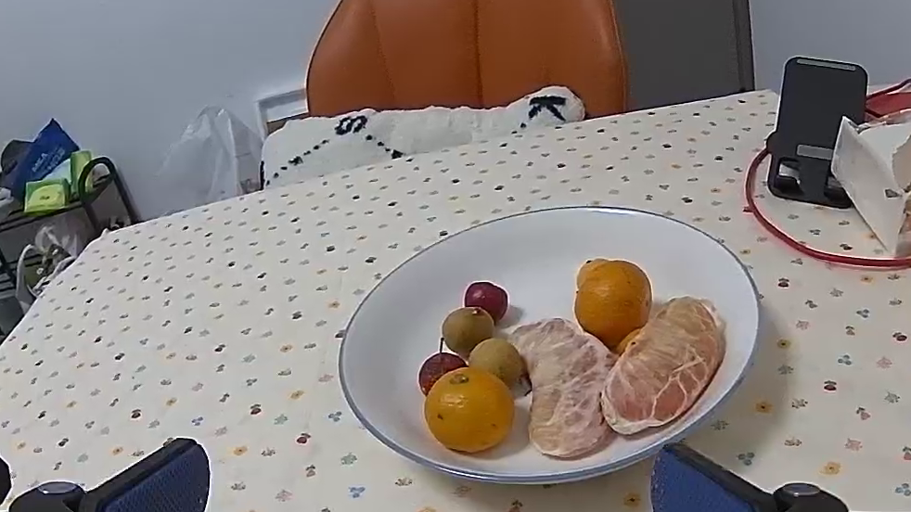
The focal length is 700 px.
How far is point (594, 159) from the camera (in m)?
0.561
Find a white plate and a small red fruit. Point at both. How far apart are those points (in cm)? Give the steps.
White plate: at (532, 256), depth ≈ 41.3 cm
Small red fruit: at (491, 298), depth ≈ 38.3 cm
Offset across the image ≈ 3.7 cm
Depth offset = 41.3 − 38.3 = 3.0 cm
Straight-line distance = √(offset across the image² + depth offset²) = √(3.7² + 3.0²) = 4.8 cm
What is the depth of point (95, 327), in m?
0.524
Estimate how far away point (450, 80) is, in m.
0.960
